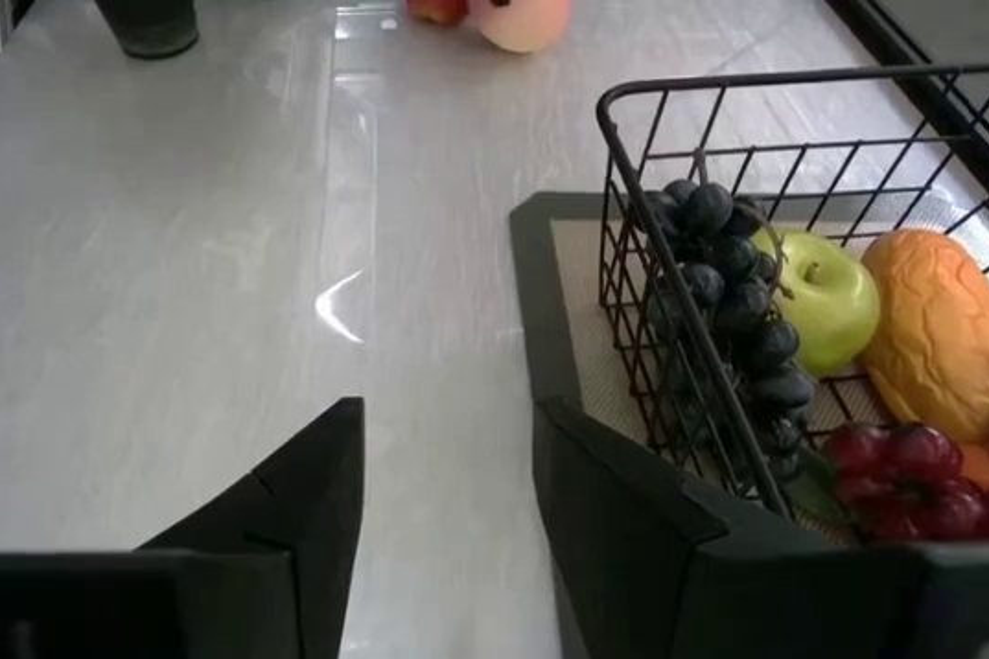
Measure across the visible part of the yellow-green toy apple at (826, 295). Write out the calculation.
Actual size ≈ 6.0 cm
Edges: (800, 231), (852, 359)
Size in the image = √((852 - 800)² + (359 - 231)²) = 138 px
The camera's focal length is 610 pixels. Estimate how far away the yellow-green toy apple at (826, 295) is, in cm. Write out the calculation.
Depth = focal length · actual size / size in the image = 610 · 6.0 / 138 = 26.5 cm
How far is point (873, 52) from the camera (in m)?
0.472
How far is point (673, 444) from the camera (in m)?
0.277
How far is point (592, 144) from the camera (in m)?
0.409
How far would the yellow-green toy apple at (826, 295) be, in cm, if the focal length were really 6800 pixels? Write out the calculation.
Depth = focal length · actual size / size in the image = 6800 · 6.0 / 138 = 295.7 cm
